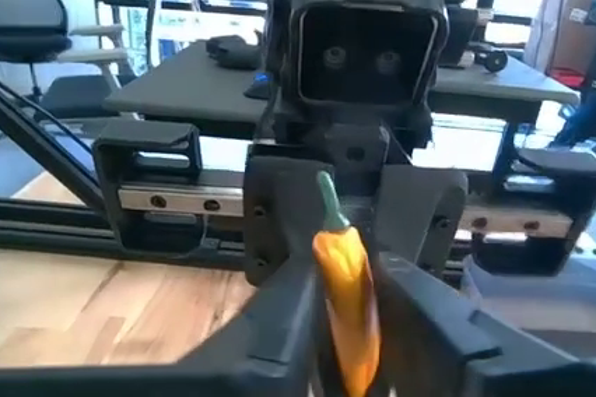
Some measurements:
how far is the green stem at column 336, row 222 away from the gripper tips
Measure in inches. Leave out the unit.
0.5
